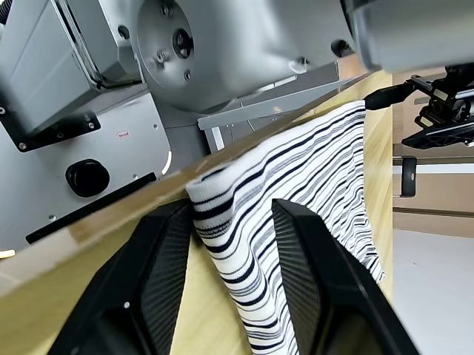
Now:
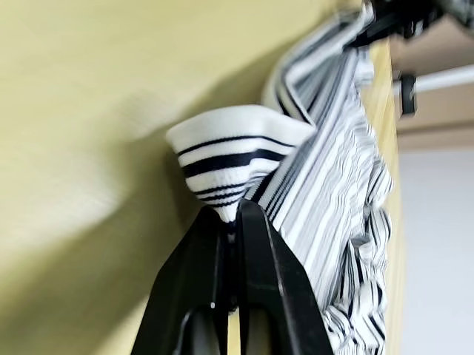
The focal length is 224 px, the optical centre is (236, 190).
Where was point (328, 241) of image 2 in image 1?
hidden
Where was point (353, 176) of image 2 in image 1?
hidden
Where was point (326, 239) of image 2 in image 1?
hidden
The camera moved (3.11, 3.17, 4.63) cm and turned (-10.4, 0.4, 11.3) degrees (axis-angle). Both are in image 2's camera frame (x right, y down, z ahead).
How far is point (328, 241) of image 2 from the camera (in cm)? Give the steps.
Match in image 1: hidden, so can't triangulate
Estimated depth ≈ 18.7 cm
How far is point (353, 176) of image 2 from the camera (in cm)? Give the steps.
Match in image 1: hidden, so can't triangulate
Estimated depth ≈ 25.1 cm
